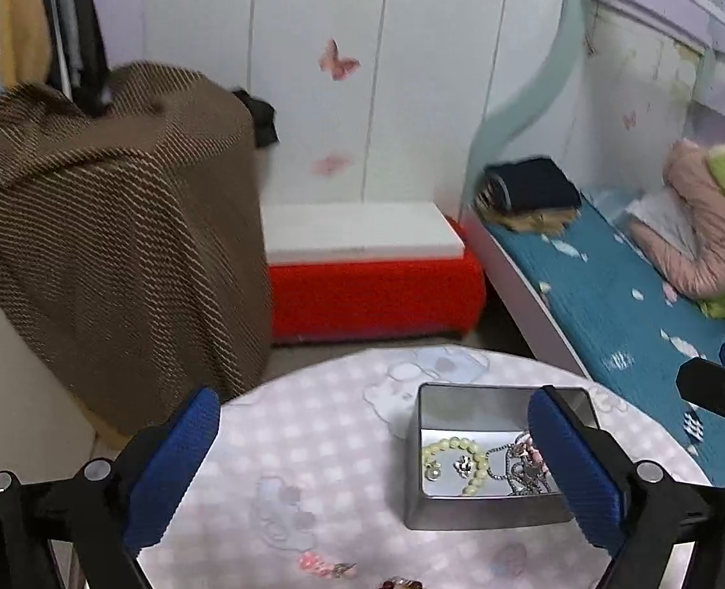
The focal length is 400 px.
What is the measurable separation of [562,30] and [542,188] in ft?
1.988

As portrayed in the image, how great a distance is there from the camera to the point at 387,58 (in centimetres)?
107.8

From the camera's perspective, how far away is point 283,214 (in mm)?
1278

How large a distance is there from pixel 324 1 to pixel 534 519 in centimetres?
127.2

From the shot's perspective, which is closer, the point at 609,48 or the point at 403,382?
the point at 403,382

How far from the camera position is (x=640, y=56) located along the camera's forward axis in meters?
1.085

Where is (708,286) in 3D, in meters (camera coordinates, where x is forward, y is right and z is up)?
(0.879, 1.080, 0.011)

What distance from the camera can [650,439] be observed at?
30.7 cm

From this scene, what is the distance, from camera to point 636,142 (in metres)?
1.329

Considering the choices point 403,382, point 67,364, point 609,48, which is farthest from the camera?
point 609,48

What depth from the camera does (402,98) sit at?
1.169 m

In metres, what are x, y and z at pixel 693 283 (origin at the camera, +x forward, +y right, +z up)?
(0.925, 1.050, 0.023)

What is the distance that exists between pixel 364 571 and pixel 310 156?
1.229 m

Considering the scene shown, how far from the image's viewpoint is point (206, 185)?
0.629 m

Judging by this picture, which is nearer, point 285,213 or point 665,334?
point 665,334

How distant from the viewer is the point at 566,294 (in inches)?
37.67

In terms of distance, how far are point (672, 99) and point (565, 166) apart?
2.325ft

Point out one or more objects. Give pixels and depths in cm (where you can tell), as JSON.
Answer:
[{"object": "grey metal tin", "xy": [477, 514], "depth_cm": 23.0}, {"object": "silver chain", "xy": [521, 472]}, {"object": "pale green bead bracelet", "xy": [454, 459]}]
